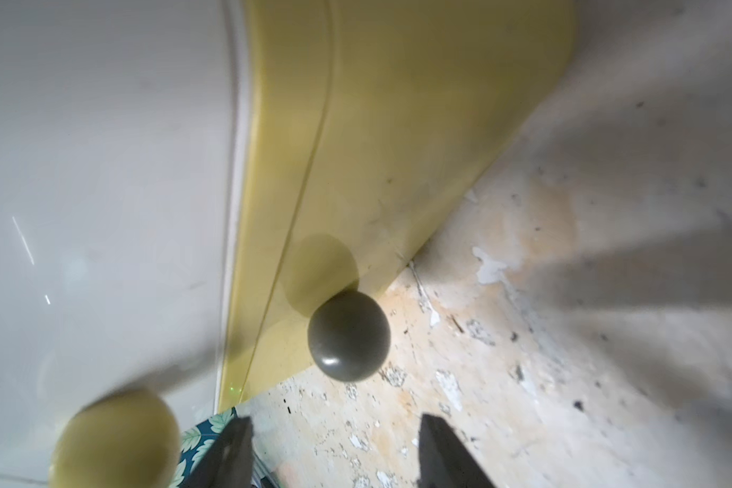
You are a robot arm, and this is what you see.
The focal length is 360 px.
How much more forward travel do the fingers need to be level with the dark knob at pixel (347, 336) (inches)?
around 1.0 inches
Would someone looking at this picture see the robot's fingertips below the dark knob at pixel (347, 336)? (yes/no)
yes
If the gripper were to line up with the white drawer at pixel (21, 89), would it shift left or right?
left
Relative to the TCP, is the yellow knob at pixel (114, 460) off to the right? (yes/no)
no
